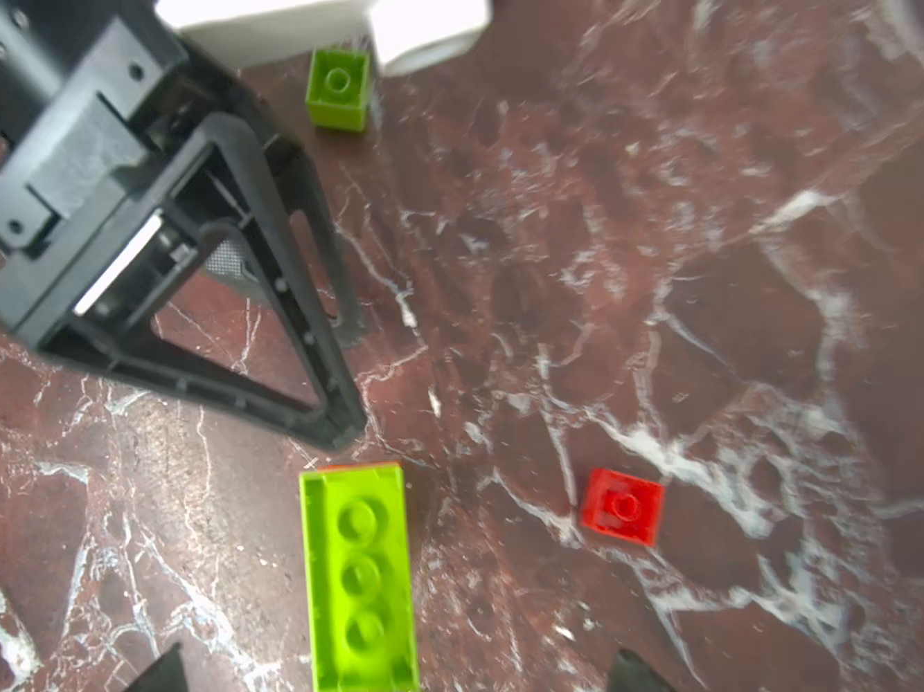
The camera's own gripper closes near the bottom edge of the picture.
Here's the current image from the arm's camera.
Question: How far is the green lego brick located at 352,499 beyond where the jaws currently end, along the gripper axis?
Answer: about 0.056 meters

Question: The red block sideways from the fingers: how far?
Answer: 0.123 meters right

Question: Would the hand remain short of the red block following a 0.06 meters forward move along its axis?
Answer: yes

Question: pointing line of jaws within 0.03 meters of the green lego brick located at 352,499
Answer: yes

